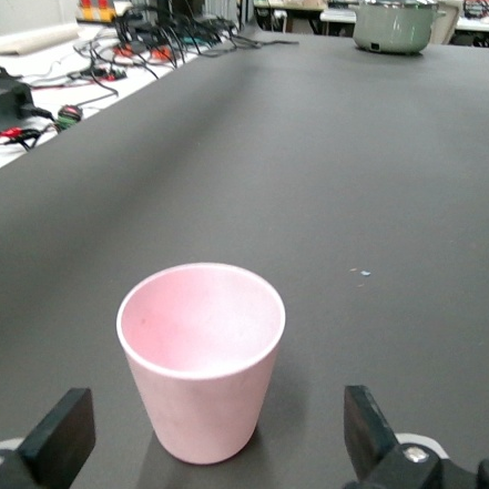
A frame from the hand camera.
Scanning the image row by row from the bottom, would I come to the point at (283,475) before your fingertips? yes
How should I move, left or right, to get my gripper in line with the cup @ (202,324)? left
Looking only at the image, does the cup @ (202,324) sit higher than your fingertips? yes
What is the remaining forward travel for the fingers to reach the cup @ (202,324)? 7.7 centimetres
